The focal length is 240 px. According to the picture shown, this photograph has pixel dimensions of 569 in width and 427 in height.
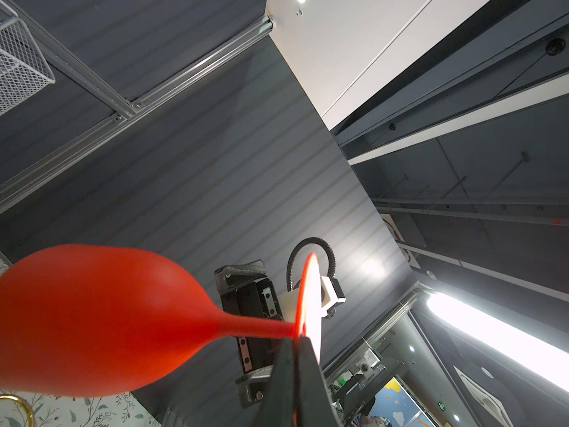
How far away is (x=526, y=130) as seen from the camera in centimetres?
201.1

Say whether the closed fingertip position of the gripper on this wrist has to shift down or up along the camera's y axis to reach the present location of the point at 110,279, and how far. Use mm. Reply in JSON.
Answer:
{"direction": "up", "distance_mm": 20}

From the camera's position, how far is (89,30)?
1.458ft

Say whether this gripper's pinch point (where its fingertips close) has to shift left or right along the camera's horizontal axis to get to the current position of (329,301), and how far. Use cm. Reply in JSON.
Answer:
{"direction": "right", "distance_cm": 4.8}

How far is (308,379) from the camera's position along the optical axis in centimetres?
7.0

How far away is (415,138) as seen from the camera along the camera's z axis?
2.025 m

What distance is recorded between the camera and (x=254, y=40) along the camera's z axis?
75.6cm

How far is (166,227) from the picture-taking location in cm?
74.7

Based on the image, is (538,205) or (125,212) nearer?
(125,212)

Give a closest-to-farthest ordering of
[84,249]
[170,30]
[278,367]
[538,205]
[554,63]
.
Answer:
[278,367] < [84,249] < [170,30] < [554,63] < [538,205]

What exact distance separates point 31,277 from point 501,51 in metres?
2.633

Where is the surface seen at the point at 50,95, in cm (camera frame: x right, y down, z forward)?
(-48.2, -22.8, 51.4)

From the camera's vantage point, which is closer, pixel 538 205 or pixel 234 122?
pixel 234 122

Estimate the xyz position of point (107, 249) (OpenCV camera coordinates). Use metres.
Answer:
(-0.102, 0.020, 0.142)

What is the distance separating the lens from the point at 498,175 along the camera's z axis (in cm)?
241.5

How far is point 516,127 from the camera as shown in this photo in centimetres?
206.5

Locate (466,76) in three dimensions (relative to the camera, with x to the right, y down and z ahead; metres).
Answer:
(1.579, -1.110, 2.006)

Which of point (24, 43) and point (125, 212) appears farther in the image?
point (125, 212)

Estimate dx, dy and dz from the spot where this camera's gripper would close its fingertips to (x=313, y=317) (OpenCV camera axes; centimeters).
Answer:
(1.4, 0.6, 4.5)

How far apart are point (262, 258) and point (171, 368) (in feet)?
2.203

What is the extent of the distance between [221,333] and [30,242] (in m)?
0.879

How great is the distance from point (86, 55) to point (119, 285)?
0.571 m

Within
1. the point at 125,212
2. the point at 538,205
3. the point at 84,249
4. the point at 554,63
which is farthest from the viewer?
the point at 538,205

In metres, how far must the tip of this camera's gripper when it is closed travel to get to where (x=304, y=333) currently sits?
0.025

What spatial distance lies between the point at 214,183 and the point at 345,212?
17.73 inches

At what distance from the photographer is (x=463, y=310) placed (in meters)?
0.698

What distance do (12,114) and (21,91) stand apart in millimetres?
277
